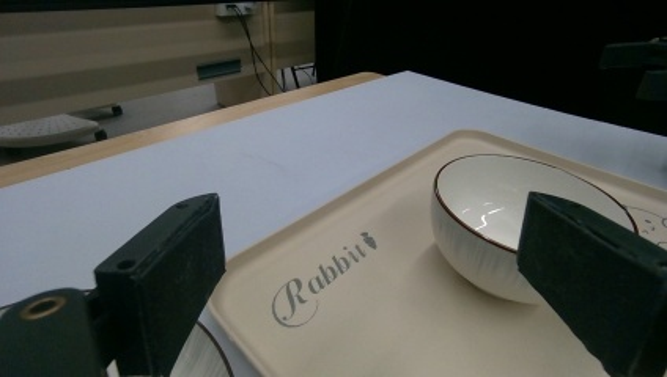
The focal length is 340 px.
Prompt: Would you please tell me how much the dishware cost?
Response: Sorry, I can't tell from the photo.

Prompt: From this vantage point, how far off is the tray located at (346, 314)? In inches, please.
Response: around 8.4 in

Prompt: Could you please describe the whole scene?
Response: A pale table holds a beige tray with the word "Rabbit" printed on it, and a white bowl with a brown rim sits on the tray. Part of another round dish shows at the lower left, and two dark gripper fingers are in the foreground. Behind the table there is a dark area on the right and a beige panel with a cable on the left.

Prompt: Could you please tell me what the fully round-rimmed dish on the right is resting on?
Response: The bowl is resting on the beige tray.

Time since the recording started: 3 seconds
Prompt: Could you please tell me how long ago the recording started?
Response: 3 seconds ago.

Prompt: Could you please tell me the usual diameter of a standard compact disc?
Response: A standard compact disc is 12 centimetres in diameter.

